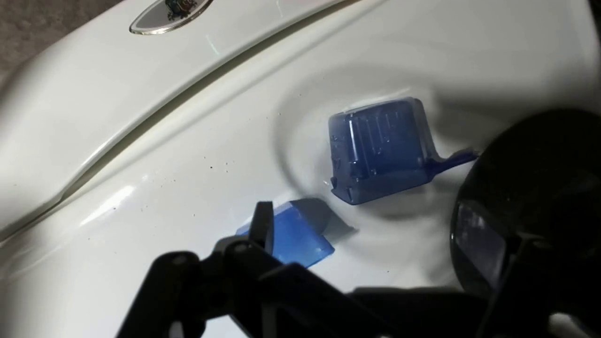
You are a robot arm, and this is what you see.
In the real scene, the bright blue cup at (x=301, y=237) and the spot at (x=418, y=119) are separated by 5 in, point to point.
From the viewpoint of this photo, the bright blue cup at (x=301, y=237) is 10 in away.
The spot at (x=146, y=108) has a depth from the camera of 11 in.
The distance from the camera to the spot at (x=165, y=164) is 11 in.
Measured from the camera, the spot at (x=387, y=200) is 13 in away.
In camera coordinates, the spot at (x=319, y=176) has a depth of 12 in.
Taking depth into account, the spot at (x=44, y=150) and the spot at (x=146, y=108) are 4 in apart.
